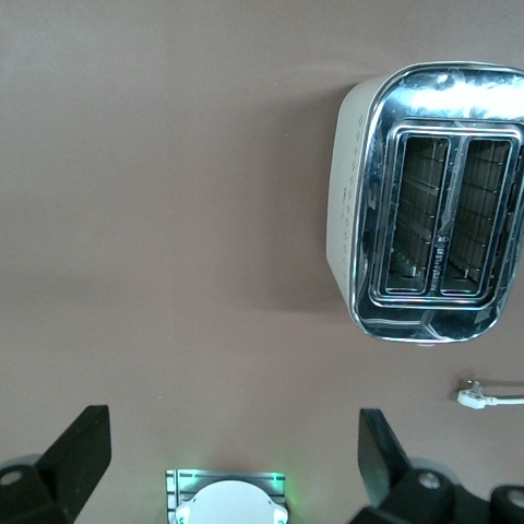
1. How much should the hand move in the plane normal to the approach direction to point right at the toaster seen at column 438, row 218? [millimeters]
168 right / 75 up
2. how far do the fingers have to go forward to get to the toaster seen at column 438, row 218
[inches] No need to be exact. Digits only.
9
